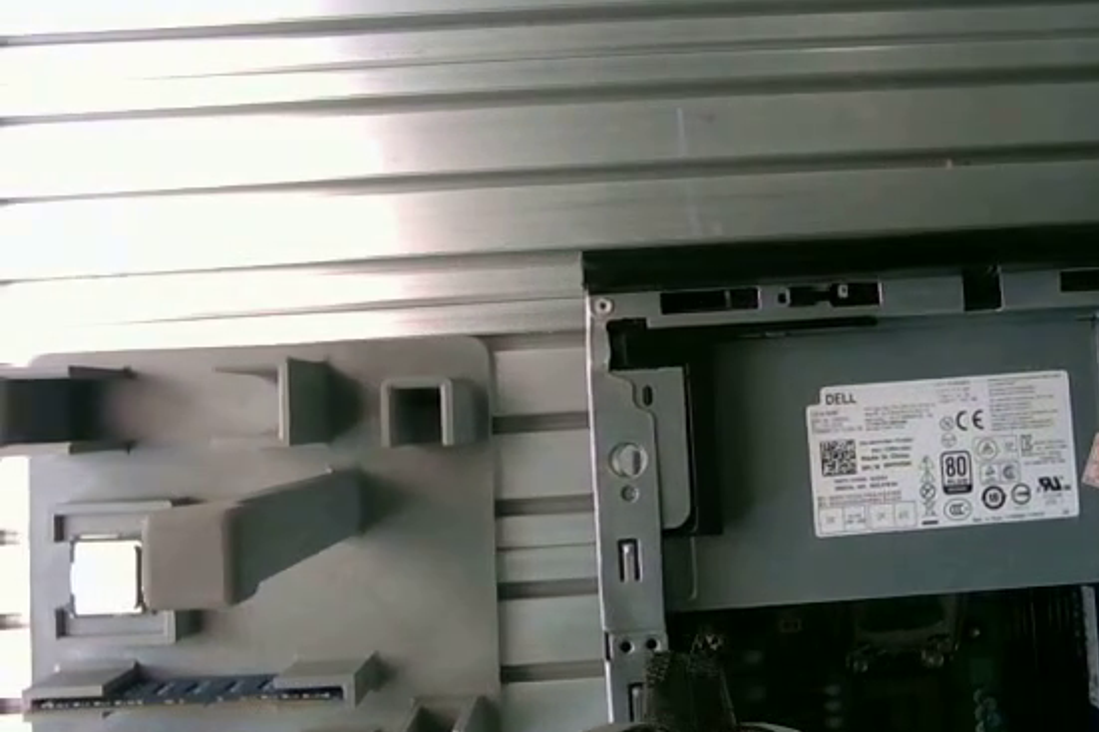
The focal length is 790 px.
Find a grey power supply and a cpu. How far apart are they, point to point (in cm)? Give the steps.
Grey power supply: pixel (898, 463), depth ≈ 22.6 cm
Cpu: pixel (106, 577), depth ≈ 35.6 cm
Gap across the image ≈ 32.3 cm
Depth gap = 35.6 − 22.6 = 13.0 cm
Distance = √(gap across the image² + depth gap²) = √(32.3² + 13.0²) = 34.8 cm
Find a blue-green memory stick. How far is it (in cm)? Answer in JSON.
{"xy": [178, 691], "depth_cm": 35.3}
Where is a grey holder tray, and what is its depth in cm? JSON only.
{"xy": [429, 545], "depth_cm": 37.3}
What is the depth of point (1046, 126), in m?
0.391
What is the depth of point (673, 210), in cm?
38.7
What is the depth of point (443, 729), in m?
0.366
